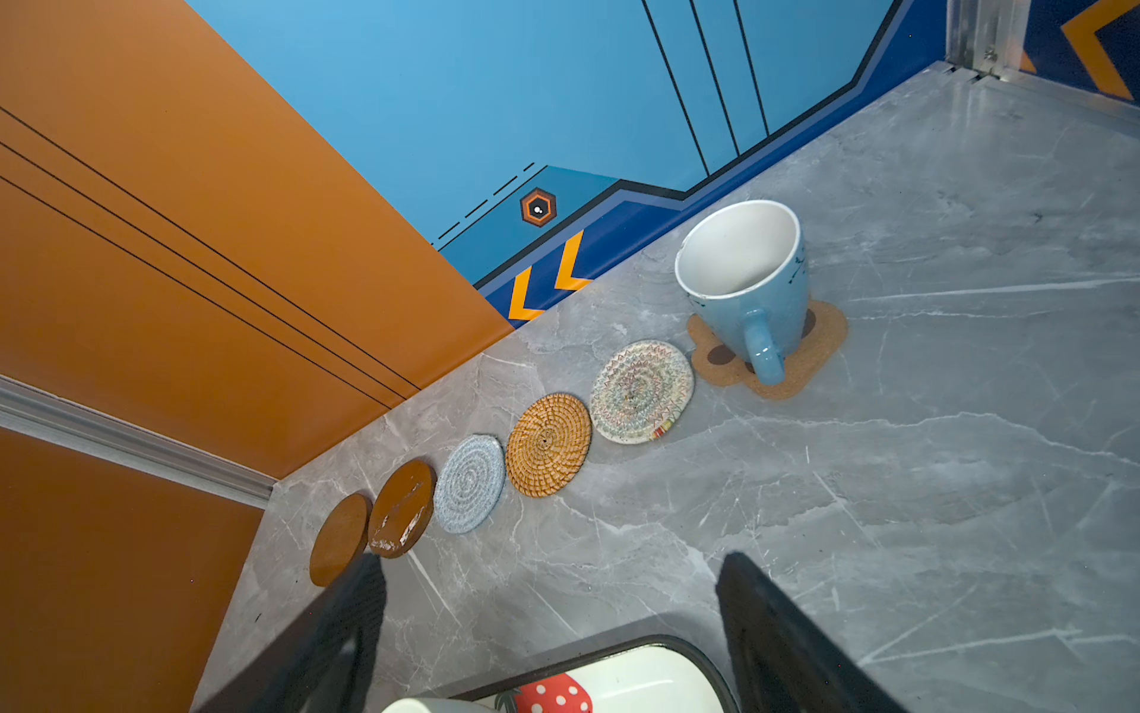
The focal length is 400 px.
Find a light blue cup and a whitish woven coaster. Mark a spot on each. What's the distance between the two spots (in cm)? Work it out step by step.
Light blue cup: pixel (742, 261), depth: about 31.0 cm
Whitish woven coaster: pixel (643, 387), depth: about 38.7 cm
Offset in the image plane: about 11.6 cm
Depth offset = 38.7 - 31.0 = 7.7 cm
Distance = sqrt(offset in the image plane^2 + depth offset^2) = sqrt(11.6^2 + 7.7^2) = 13.9 cm
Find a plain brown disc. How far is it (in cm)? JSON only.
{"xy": [338, 545], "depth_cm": 52.3}
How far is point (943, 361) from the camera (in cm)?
26.7
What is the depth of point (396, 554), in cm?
46.0
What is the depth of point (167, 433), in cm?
67.4
